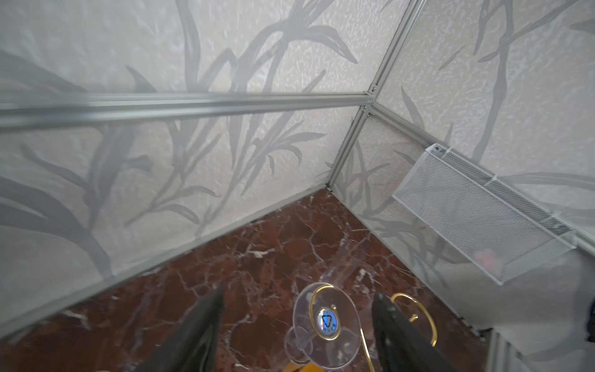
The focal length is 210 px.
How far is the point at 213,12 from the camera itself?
0.32m

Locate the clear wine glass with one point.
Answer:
(325, 325)

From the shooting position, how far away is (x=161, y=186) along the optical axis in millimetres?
440

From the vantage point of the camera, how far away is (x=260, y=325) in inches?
19.46

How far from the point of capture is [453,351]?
586 mm

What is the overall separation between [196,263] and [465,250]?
0.75m

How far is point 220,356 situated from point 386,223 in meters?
0.70

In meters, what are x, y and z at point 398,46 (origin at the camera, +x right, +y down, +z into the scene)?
(0.322, -0.407, 0.655)

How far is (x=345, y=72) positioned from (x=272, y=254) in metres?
0.55

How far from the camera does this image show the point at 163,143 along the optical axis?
38.8 centimetres

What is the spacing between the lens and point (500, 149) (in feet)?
1.84

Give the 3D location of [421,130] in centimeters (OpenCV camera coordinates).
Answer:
(40.5, -16.4, 67.3)

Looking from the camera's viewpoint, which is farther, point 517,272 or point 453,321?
point 453,321

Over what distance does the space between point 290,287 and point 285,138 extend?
0.40m

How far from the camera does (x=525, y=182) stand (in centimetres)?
54.5

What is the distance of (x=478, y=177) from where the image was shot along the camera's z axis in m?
0.58

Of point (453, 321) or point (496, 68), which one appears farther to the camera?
point (453, 321)

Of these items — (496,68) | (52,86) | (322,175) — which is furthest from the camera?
(322,175)
